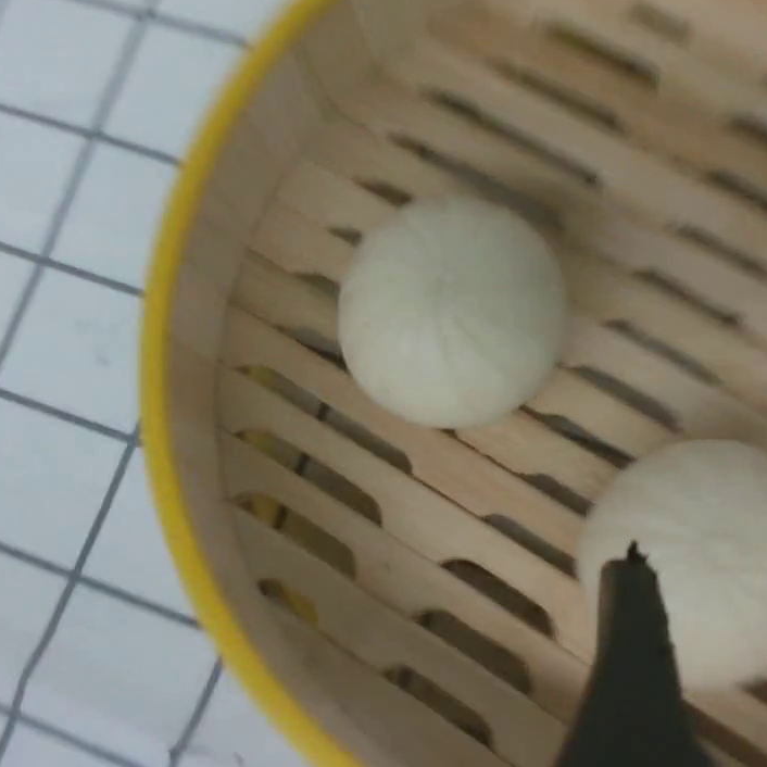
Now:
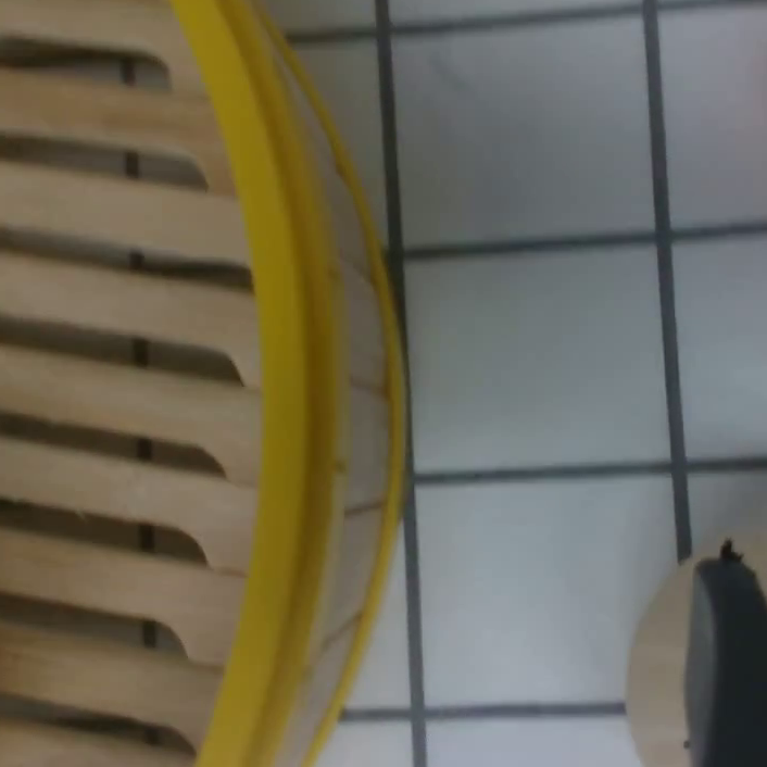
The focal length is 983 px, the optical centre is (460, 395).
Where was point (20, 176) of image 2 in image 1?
out of view
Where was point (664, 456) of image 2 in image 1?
out of view
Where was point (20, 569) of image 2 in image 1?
out of view
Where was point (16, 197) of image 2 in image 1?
out of view
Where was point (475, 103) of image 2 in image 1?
out of view
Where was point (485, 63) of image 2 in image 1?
out of view
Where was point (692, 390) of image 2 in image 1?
out of view
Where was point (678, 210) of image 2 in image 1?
out of view
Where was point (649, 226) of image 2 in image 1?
out of view
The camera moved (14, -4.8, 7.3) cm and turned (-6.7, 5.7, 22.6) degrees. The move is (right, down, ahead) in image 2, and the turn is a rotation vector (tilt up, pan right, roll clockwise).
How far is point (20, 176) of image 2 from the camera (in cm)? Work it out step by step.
Same point in image 1: out of view, so can't triangulate
Estimated depth ≈ 16.3 cm
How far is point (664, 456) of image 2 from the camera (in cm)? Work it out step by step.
Same point in image 1: out of view, so can't triangulate
Estimated depth ≈ 17.2 cm
